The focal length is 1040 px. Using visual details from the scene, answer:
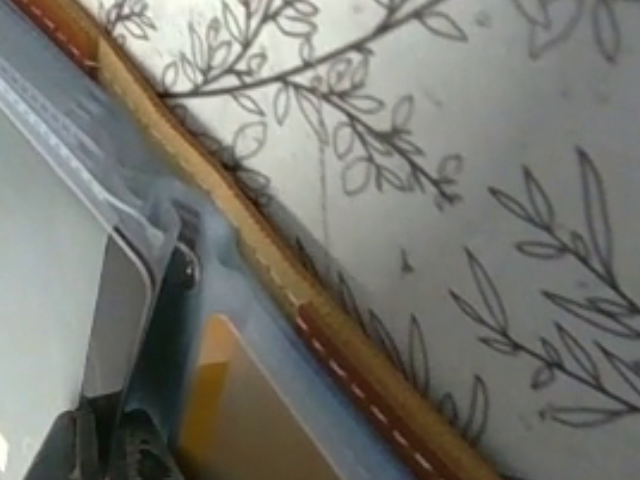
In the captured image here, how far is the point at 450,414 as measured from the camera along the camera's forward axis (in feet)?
0.33

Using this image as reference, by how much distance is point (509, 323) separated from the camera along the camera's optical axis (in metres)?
0.09

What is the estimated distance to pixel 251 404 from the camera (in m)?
0.12

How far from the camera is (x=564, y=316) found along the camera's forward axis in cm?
8.6

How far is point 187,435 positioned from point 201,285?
22mm

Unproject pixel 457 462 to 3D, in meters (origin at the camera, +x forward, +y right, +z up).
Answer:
(0.100, 0.012, -0.021)

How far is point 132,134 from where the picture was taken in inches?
4.87

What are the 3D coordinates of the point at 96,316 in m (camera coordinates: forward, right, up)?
(0.139, -0.031, -0.011)

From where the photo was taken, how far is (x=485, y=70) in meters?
0.08

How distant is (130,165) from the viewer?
4.83 inches

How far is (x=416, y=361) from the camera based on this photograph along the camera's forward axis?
0.10m

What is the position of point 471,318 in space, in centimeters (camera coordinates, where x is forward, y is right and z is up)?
(9.4, 1.3, -0.7)

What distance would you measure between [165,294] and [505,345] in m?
0.05

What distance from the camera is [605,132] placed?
78 millimetres

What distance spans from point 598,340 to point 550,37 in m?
0.02

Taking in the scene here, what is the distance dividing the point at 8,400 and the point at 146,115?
0.08 m

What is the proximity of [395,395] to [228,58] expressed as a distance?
3.8 cm
